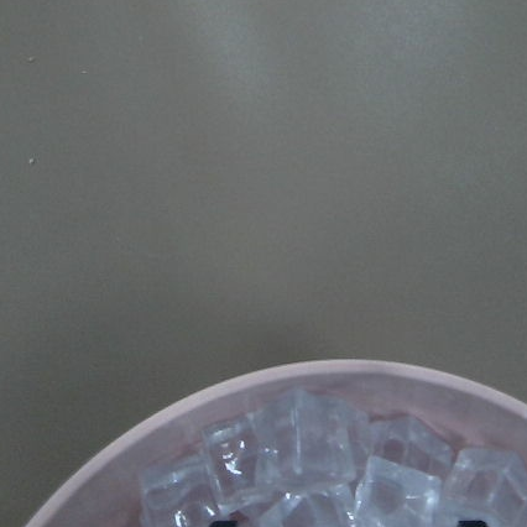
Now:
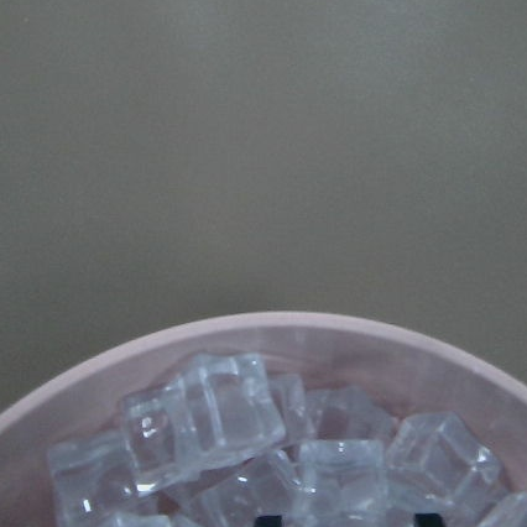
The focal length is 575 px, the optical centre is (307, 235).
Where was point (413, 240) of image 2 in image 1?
[448, 278]
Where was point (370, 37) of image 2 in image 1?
[404, 87]
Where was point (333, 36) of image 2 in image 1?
[369, 86]
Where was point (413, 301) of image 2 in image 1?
[449, 336]
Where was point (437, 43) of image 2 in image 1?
[466, 92]
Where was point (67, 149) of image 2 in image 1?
[124, 192]
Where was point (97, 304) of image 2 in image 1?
[153, 338]
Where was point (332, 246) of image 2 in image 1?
[371, 284]
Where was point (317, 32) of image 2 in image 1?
[354, 82]
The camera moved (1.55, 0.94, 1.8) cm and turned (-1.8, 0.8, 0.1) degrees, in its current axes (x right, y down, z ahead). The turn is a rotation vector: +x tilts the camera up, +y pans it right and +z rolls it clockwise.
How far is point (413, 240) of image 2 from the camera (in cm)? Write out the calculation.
In image 1: (448, 278)
Lens distortion: small
With the camera's turn undone = (448, 278) rotated by (1.8, -0.8, -0.1) degrees = (439, 260)
Parallax in x = 439 - 413 = 26 px
Pixels from centre = 439 - 307 = 132 px
Depth = (focal length * move right - pixels from centre * move ahead) / parallax = (575 * 1.55 - 132 * 1.8) / 26 = (891.25 - 237.6) / 26 = 653.65 / 26 = 25.1 cm
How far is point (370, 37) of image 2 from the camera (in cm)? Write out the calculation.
In image 1: (404, 87)
Lens distortion: small
With the camera's turn undone = (404, 87) rotated by (1.8, -0.8, -0.1) degrees = (396, 68)
Parallax in y = 68 - 37 = 31 px
Pixels from centre = 68 - 235 = -167 px
Depth = (focal length * move down - pixels from centre * move ahead) / parallax = (575 * 0.94 - (-167) * 1.8) / 31 = (540.5 - (-300.6)) / 31 = 841.1 / 31 = 27.1 cm
